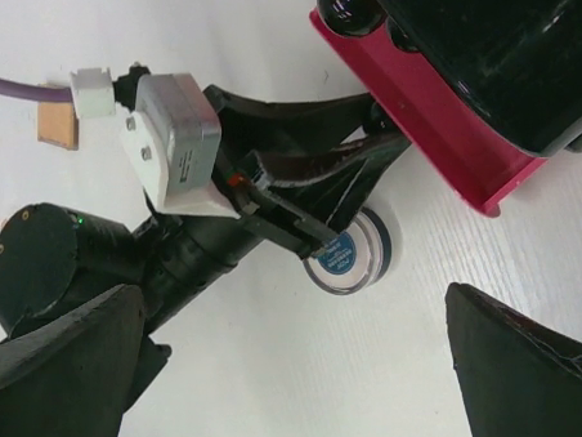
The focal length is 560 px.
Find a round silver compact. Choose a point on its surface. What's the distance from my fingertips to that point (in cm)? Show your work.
Where the fingertips would meet: at (289, 294), depth ~ 15.0 cm
Round silver compact: at (349, 264), depth ~ 39.7 cm
Forward = object depth - fingertip depth = 39.7 - 15.0 = 24.7 cm
Right of the fingertips ~ 4.0 cm
Down from the fingertips ~ 0.7 cm
Distance = sqrt(forward**2 + right**2 + down**2) = sqrt(24.7**2 + 4.0**2 + 0.7**2) = 25.0 cm
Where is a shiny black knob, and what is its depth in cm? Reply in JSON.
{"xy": [353, 16], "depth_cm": 22.0}
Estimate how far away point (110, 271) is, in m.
0.288
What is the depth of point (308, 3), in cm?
41.4
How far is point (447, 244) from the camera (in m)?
0.376
